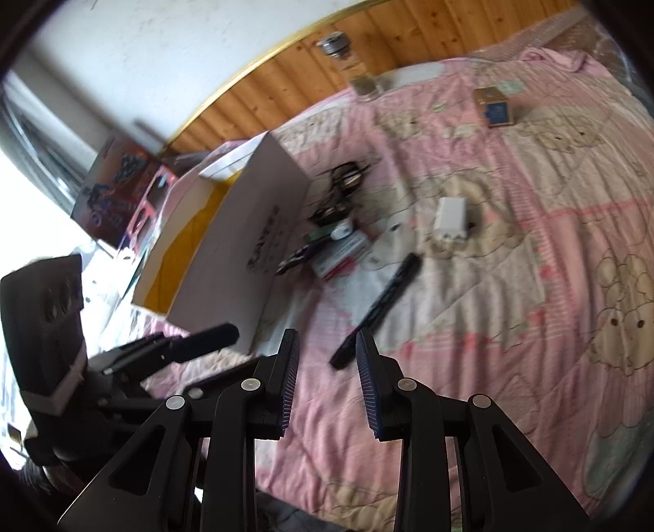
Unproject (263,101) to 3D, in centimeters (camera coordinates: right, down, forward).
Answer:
(-18.0, -51.4, 62.4)

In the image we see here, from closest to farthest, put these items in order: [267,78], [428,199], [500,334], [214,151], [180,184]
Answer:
1. [500,334]
2. [428,199]
3. [267,78]
4. [180,184]
5. [214,151]

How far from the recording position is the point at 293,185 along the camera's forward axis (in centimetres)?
38.5

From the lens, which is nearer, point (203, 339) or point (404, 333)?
point (203, 339)

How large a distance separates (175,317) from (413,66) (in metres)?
0.681

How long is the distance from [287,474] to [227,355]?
18.6cm

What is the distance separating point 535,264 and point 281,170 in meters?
0.352

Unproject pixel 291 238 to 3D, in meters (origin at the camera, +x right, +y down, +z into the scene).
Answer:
(-0.048, -0.049, 0.373)

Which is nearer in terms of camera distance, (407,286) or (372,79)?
(407,286)

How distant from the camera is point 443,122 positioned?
316 mm

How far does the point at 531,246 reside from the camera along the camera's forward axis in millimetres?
175

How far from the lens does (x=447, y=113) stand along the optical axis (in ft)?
1.059

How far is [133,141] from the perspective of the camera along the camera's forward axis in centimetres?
71.8

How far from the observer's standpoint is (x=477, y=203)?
228 millimetres

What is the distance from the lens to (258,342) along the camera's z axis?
0.997 feet

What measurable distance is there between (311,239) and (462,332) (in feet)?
0.632

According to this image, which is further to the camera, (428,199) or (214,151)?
(214,151)

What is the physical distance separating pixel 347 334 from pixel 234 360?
0.171 metres

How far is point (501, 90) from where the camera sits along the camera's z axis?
280 millimetres

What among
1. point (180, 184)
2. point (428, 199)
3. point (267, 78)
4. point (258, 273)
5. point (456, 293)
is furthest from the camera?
point (180, 184)

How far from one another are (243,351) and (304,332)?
0.090m

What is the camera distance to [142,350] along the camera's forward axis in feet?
0.462

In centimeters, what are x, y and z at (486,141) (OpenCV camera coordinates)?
(22.0, -17.5, 25.5)
